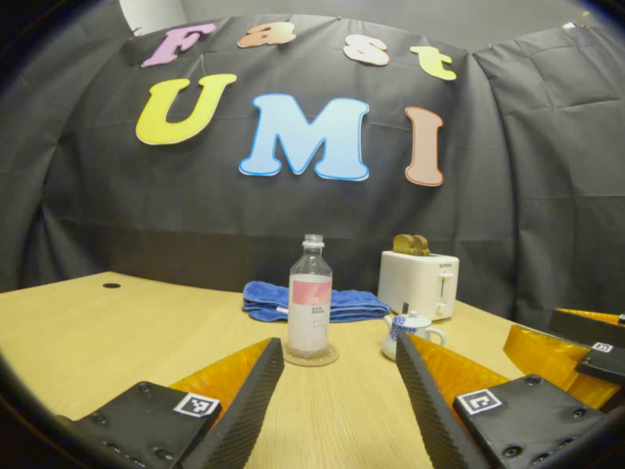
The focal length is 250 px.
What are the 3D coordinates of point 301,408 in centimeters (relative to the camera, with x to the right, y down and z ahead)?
(-1.8, 22.9, 22.4)

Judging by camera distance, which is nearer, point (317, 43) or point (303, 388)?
point (303, 388)

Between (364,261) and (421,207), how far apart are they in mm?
280

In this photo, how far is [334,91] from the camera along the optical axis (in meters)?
0.72

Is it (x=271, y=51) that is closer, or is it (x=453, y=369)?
(x=453, y=369)

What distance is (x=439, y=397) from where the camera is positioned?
0.218 ft

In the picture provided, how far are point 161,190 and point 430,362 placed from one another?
795 millimetres

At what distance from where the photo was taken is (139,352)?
279 mm

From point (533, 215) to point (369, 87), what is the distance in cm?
78.2

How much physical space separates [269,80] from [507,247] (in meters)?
1.08

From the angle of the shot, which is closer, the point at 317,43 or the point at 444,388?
the point at 444,388

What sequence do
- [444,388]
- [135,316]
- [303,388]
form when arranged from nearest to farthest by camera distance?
[444,388]
[303,388]
[135,316]

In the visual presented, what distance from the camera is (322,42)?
0.76m

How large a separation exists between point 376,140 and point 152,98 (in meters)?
0.87

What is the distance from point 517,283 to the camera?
0.65 m

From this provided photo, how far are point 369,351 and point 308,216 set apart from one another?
436 mm

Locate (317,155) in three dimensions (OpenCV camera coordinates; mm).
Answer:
(12, -261, 699)

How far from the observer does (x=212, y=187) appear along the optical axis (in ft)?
2.18

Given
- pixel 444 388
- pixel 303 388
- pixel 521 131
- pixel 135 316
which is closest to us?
pixel 444 388

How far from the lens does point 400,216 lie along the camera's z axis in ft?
2.42

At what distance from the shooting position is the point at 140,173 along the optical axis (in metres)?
0.66

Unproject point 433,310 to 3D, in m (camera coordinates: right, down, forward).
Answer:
(0.278, 0.204, 0.508)

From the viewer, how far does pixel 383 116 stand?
2.403 feet
